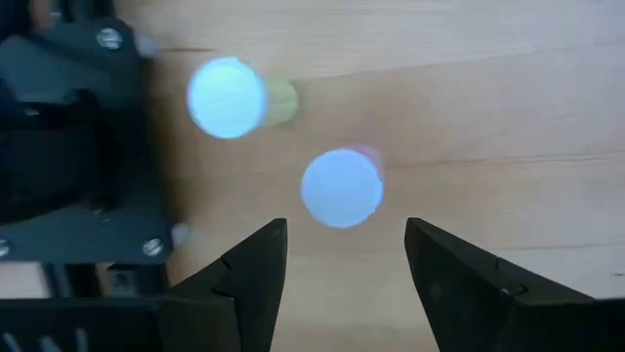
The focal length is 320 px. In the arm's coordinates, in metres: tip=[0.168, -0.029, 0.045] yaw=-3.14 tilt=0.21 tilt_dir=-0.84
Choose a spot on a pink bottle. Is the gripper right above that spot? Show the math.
Pink bottle: at (342, 188)
Where the gripper would land: (344, 234)
Offset right in the image ≈ -0.002 m
Offset up in the image ≈ 0.016 m
Image right, in the arm's axes = (cos(yaw), sin(yaw)) = (cos(-3.14), sin(-3.14)) = (-1.000, -0.002)
Image up, in the arm's axes = (-sin(yaw), cos(yaw)) = (0.002, -1.000)
Move = offset right × image right + offset up × image up = -0.002 × (-1.000, -0.002) + 0.016 × (0.002, -1.000) = (0.002, -0.016) m
Target = tip + move = (0.168, -0.029) + (0.002, -0.016) = (0.170, -0.045) m
Length of the move = √(0.002² + (-0.016)²) = 0.016 m
Lined up (within 0.02 m)? 0.016 < 0.02, so yes
